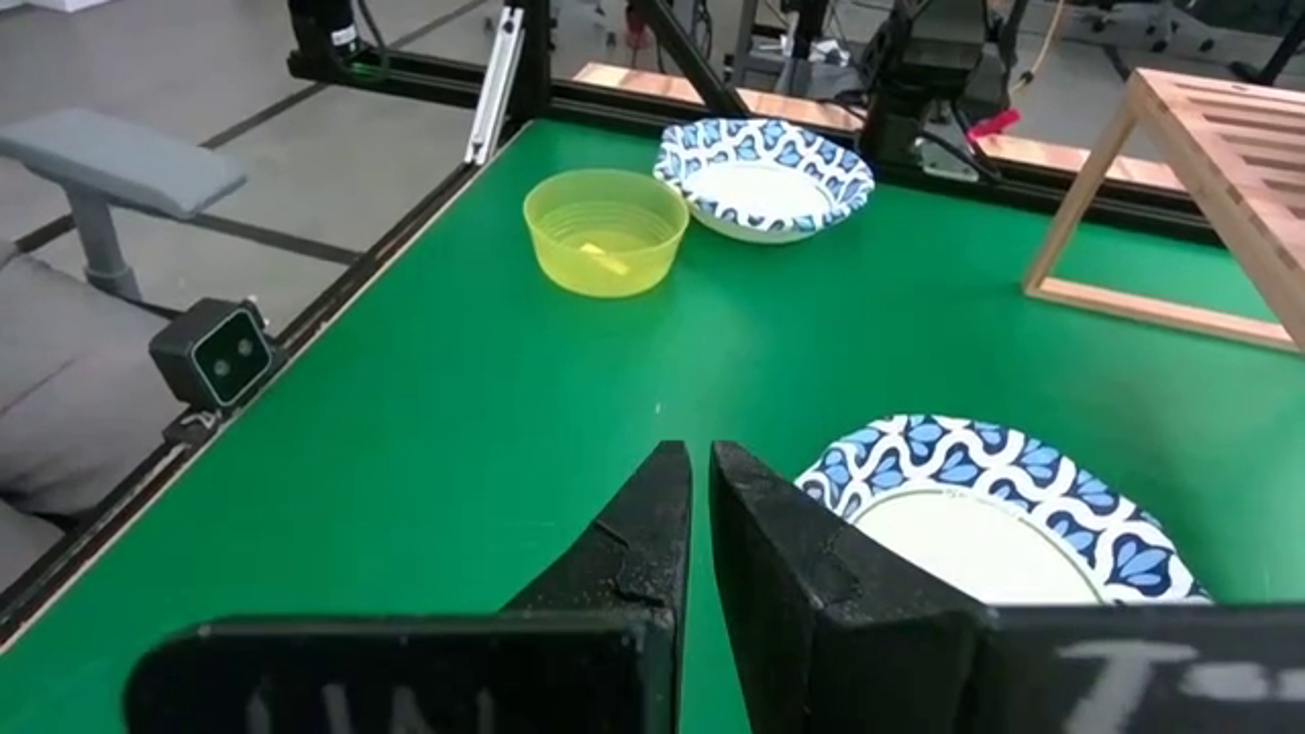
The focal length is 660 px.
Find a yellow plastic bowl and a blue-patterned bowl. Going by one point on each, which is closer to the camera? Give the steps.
Yellow plastic bowl: at (604, 215), depth ≈ 53.4 cm
Blue-patterned bowl: at (771, 184), depth ≈ 60.6 cm
Compare the depths: 53.4 < 60.6
Closer: yellow plastic bowl
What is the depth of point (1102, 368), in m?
0.466
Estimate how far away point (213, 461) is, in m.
0.351
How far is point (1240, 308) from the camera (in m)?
0.532
